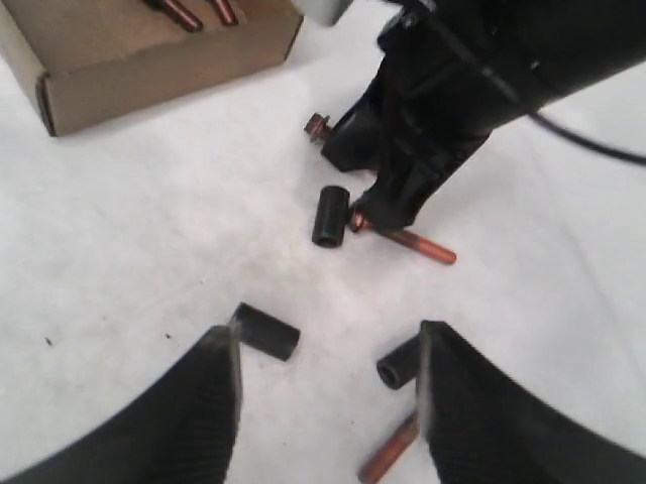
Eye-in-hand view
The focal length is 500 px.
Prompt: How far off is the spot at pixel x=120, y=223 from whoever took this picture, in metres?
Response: approx. 0.26 m

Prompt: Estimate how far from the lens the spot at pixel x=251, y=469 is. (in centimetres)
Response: approx. 23 cm

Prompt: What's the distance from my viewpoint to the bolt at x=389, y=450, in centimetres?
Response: approx. 25 cm

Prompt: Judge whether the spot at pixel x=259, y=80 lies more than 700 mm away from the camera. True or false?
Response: false

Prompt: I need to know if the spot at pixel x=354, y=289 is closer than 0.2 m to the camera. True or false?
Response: false

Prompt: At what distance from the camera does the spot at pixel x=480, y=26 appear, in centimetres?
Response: approx. 19 cm

